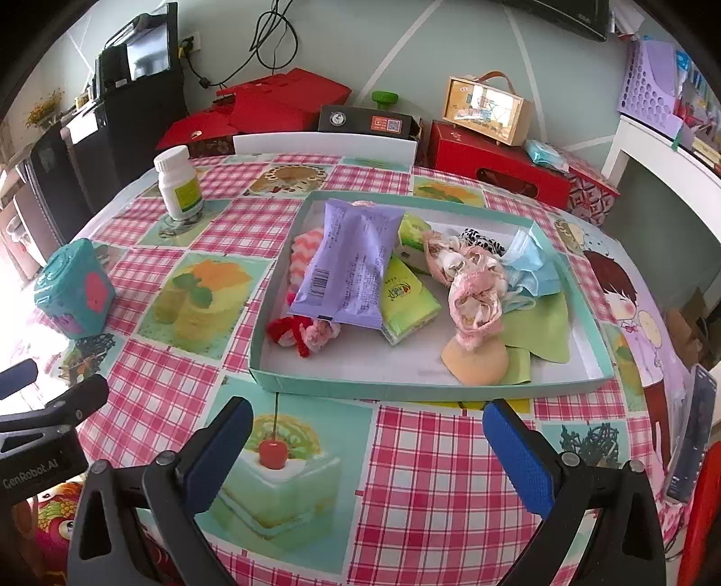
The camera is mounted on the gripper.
How far from the camera would you say the pink floral scrunchie at [472, 298] is? -> Roughly 0.193 m
How far from the camera would you say the shallow teal tray at [405, 390] is? -> Roughly 0.167 m
How far from the camera would you say the white pill bottle at [178, 183] is? -> Roughly 0.272 m
How far from the camera would you say pixel [368, 513] is? -> Roughly 0.134 m
How far from the camera would you say the green cloth at [540, 325] is? -> Roughly 0.219 m
How far from the camera would you say the pink-and-white fluffy cloth at [302, 253] is? -> Roughly 0.246 m
Estimate the distance that separates the pink floral scrunchie at [472, 298] and pixel [459, 294]. -> Roughly 0.019 m
